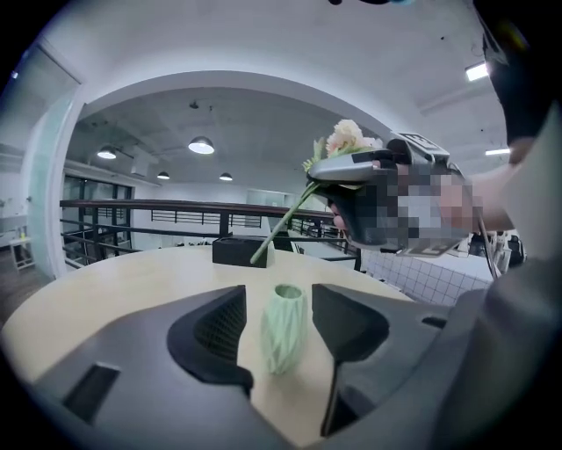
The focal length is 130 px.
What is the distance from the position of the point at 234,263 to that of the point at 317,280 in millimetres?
312

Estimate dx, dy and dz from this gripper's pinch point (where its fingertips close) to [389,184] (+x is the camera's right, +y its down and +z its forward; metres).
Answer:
(0.117, -0.099, 0.014)

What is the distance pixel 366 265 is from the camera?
38.03 inches

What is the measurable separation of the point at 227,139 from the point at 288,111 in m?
2.16

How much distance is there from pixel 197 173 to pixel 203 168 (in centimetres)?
37.0

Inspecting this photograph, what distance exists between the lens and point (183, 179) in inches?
188.81

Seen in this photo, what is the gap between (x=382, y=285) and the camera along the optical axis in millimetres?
365

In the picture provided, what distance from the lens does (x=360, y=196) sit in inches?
5.94

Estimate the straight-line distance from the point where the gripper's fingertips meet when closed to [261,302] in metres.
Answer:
0.23

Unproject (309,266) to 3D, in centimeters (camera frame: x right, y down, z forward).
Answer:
(12.0, 18.2, 53.6)

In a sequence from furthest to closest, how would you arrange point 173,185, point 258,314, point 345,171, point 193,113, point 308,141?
point 173,185 → point 308,141 → point 193,113 → point 258,314 → point 345,171

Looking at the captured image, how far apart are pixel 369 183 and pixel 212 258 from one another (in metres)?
0.58

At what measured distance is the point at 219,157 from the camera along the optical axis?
4645mm

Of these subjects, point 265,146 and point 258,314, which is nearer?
point 258,314

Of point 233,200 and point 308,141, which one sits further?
point 233,200

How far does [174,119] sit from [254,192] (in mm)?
3794

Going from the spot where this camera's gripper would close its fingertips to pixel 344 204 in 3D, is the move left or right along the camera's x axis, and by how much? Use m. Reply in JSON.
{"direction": "right", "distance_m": 0.078}

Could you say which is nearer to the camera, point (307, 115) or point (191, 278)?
point (191, 278)

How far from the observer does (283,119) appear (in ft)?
9.59

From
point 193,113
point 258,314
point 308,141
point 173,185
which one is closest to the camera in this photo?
point 258,314

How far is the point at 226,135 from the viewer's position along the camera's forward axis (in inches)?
137.80

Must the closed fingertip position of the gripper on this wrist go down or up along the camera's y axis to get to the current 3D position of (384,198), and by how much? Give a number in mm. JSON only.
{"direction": "up", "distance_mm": 83}

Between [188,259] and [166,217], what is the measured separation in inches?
259.66

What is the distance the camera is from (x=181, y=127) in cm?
276.4

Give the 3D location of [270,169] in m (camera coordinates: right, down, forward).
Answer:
(-0.422, -2.296, 5.341)

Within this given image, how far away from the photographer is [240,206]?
891mm

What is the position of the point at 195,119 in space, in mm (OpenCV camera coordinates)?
(-2259, -2742, 2605)
